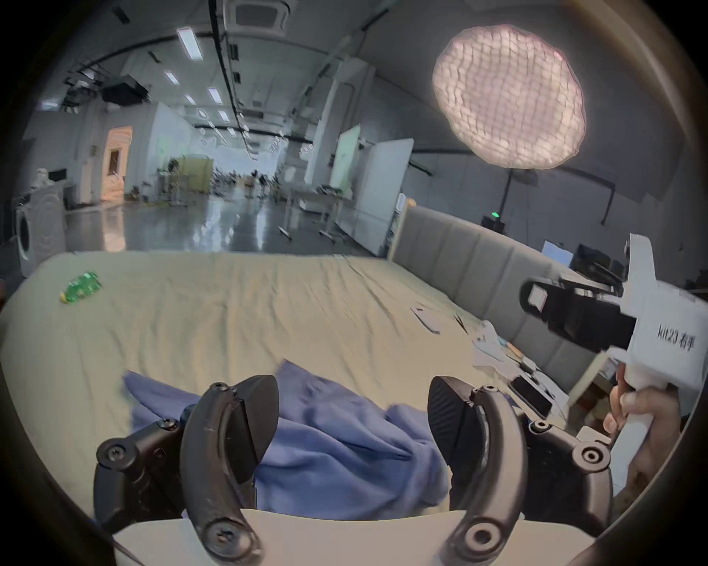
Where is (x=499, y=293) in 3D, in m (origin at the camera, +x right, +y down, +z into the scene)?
(0.558, 0.037, 0.686)

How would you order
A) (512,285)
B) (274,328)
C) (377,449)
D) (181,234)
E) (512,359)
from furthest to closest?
(181,234) > (512,285) > (512,359) > (274,328) > (377,449)

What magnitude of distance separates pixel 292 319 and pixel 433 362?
37.3 cm

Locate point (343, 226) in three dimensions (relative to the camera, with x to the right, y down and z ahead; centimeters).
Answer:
(-20.7, -115.4, 408.4)

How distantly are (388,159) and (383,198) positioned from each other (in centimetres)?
64.6

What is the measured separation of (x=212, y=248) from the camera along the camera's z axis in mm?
2081

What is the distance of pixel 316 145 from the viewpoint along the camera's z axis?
4.918m

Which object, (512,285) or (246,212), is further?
(246,212)

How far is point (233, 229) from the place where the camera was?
9.566 feet

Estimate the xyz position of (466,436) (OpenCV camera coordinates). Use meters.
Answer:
(0.045, 0.062, 0.062)

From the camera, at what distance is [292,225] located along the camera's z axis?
3526mm

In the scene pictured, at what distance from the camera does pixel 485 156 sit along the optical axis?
3.015ft

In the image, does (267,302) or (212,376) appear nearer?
(212,376)

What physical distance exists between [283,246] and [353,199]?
6.054 ft

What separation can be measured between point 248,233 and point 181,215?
1.866m

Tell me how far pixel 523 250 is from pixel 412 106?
7943mm

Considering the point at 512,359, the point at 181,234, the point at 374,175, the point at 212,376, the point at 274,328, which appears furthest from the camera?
the point at 374,175

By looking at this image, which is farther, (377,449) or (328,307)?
(328,307)

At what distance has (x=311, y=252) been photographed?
268.3 cm

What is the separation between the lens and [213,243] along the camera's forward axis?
7.316 feet

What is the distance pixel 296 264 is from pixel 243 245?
192.1cm

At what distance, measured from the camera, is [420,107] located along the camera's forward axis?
5359 mm

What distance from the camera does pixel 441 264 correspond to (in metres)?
0.926
